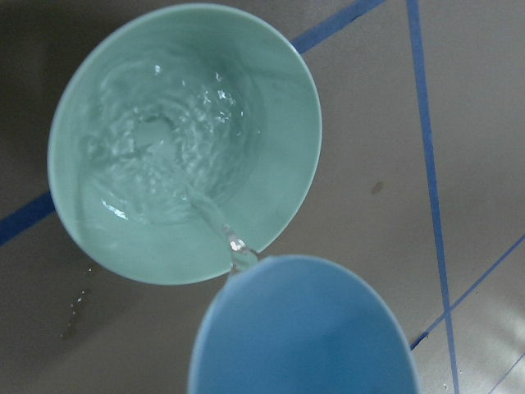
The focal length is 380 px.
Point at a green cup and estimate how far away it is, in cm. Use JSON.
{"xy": [198, 94], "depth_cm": 18.9}
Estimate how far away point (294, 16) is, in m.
0.204
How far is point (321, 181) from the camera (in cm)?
26.4
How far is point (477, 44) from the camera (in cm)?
29.3
